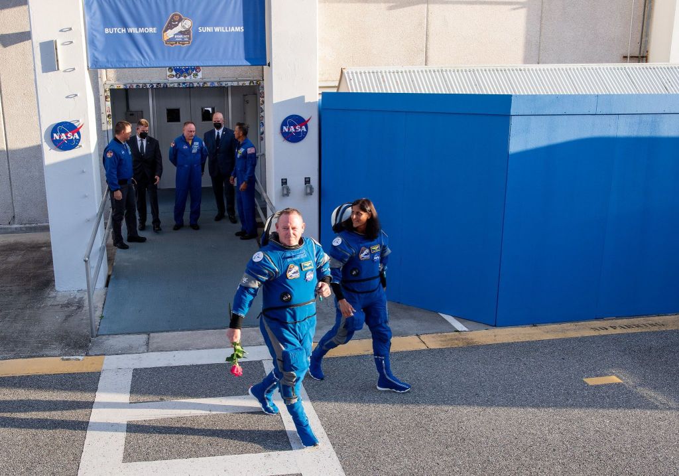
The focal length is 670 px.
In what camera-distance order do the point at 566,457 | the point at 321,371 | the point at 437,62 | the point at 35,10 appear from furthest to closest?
the point at 437,62, the point at 35,10, the point at 321,371, the point at 566,457

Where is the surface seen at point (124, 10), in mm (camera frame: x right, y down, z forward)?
(-2851, -3023, 8883)

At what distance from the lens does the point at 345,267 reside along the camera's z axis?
20.5ft

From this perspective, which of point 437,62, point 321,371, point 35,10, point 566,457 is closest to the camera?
point 566,457

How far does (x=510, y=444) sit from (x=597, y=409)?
3.73 feet

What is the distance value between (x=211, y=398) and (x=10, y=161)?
7952 millimetres

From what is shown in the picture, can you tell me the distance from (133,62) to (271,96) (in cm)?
191

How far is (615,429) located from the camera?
19.0 ft

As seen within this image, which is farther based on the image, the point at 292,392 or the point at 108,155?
the point at 108,155

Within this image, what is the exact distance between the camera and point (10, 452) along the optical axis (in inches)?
211

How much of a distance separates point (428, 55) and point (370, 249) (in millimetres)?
5889

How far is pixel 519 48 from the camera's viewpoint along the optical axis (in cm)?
1138

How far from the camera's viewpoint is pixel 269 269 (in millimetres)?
5262

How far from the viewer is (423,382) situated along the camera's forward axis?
21.9 feet

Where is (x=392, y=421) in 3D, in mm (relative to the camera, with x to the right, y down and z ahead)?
(471, 1616, 5902)

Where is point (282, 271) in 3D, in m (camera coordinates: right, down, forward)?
(-0.46, 0.26, 5.31)

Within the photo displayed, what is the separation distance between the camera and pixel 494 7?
1114cm

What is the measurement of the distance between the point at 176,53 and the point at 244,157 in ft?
6.14

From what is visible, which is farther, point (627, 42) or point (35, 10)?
point (627, 42)

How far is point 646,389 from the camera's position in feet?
21.6

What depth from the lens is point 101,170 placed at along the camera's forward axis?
11.9 m

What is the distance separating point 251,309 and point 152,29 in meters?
4.00

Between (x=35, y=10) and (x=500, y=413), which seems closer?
(x=500, y=413)
